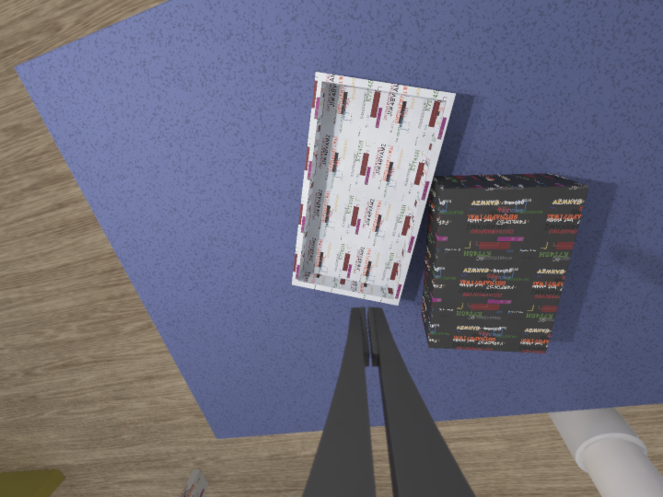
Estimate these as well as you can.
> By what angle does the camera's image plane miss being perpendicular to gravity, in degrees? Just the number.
24
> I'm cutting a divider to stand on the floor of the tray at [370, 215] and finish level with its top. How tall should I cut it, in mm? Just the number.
28
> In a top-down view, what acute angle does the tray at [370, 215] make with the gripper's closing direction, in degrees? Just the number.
80
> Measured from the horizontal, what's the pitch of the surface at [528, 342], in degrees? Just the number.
0
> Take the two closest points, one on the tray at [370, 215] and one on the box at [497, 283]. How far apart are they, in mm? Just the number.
4
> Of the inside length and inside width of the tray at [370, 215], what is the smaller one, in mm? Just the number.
119
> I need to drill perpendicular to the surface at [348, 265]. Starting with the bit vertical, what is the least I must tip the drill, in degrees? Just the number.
0
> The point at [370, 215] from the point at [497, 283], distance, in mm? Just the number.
153
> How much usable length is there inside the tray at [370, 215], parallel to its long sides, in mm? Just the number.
221
